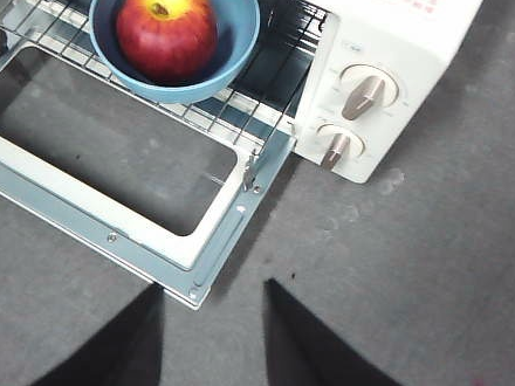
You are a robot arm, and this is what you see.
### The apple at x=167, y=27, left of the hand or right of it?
Left

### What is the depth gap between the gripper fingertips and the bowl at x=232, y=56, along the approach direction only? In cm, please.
28.9 cm

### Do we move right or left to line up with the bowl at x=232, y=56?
Right

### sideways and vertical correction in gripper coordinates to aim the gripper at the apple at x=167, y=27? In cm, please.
Left 3.0 cm; up 3.3 cm

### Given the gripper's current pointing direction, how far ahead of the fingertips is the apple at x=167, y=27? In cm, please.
26.9 cm

